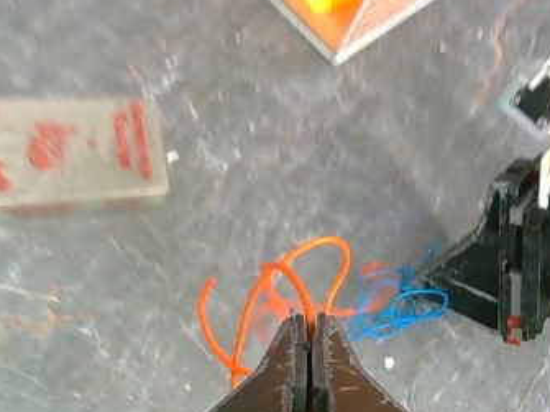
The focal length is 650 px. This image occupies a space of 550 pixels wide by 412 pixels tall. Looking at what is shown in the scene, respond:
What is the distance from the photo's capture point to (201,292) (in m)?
0.412

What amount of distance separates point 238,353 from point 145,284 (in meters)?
0.072

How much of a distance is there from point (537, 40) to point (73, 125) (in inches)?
17.03

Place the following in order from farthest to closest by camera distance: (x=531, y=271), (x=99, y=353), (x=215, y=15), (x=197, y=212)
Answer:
(x=215, y=15)
(x=197, y=212)
(x=99, y=353)
(x=531, y=271)

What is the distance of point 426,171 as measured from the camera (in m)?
0.501

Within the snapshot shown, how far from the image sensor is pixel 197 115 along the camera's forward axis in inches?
18.31

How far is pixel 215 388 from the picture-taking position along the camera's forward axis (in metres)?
0.389

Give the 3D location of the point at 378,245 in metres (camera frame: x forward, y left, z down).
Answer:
(0.461, -0.075, 0.029)

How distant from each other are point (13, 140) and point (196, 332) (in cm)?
15.6

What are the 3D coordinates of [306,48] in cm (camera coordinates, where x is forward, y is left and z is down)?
(51.8, -2.5, -12.4)

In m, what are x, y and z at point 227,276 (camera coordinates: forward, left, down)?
(0.420, 0.031, 0.046)

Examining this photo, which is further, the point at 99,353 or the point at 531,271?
the point at 99,353

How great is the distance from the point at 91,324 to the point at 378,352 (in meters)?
0.185

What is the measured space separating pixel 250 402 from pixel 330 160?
0.395 meters

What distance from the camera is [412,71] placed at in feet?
1.771

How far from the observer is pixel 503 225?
35.7cm

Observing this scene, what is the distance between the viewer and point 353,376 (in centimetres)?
10.4

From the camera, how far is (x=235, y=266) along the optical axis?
0.425 meters

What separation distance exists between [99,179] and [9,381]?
12.6cm

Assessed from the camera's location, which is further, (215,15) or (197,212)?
(215,15)

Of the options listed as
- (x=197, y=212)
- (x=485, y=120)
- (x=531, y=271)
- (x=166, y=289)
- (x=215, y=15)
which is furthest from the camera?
(x=485, y=120)

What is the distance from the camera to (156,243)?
0.417 metres
